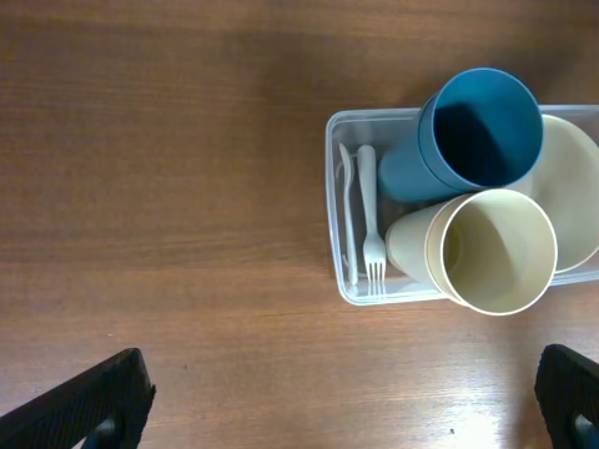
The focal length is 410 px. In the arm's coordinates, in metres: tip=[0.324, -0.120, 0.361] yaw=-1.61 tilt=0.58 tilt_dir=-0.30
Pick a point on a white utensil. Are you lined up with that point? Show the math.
White utensil: at (348, 180)
Where the gripper would land: (291, 287)
Error right in the image ≈ 0.062 m
Error up in the image ≈ 0.124 m
Image right, in the arm's axes = (cos(yaw), sin(yaw)) = (cos(-1.61), sin(-1.61)) = (-0.039, -0.999)
Image up, in the arm's axes = (-sin(yaw), cos(yaw)) = (0.999, -0.039)
Move = error right * image right + error up * image up = 0.062 * (-0.039, -0.999) + 0.124 * (0.999, -0.039) = (0.121, -0.067) m
Target = tip + move = (0.324, -0.120) + (0.121, -0.067) = (0.445, -0.187) m
Distance to move = sqrt(0.121^2 + (-0.067)^2) = 0.138 m
Lined up (within 0.02 m)? 0.138 >= 0.02, so no
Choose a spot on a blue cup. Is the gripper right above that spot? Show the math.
Blue cup: at (469, 151)
Where the gripper would land: (291, 287)
Error right in the image ≈ 0.165 m
Error up in the image ≈ 0.136 m
Image right, in the arm's axes = (cos(yaw), sin(yaw)) = (cos(-1.61), sin(-1.61)) = (-0.039, -0.999)
Image up, in the arm's axes = (-sin(yaw), cos(yaw)) = (0.999, -0.039)
Move = error right * image right + error up * image up = 0.165 * (-0.039, -0.999) + 0.136 * (0.999, -0.039) = (0.129, -0.170) m
Target = tip + move = (0.324, -0.120) + (0.129, -0.170) = (0.453, -0.290) m
Distance to move = sqrt(0.129^2 + (-0.170)^2) = 0.213 m
Lined up (within 0.02 m)? 0.213 >= 0.02, so no
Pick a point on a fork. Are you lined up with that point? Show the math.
Fork: at (367, 162)
Where the gripper would land: (291, 287)
Error right in the image ≈ 0.081 m
Error up in the image ≈ 0.142 m
Image right, in the arm's axes = (cos(yaw), sin(yaw)) = (cos(-1.61), sin(-1.61)) = (-0.039, -0.999)
Image up, in the arm's axes = (-sin(yaw), cos(yaw)) = (0.999, -0.039)
Move = error right * image right + error up * image up = 0.081 * (-0.039, -0.999) + 0.142 * (0.999, -0.039) = (0.139, -0.086) m
Target = tip + move = (0.324, -0.120) + (0.139, -0.086) = (0.463, -0.206) m
Distance to move = sqrt(0.139^2 + (-0.086)^2) = 0.163 m
Lined up (within 0.02 m)? 0.163 >= 0.02, so no
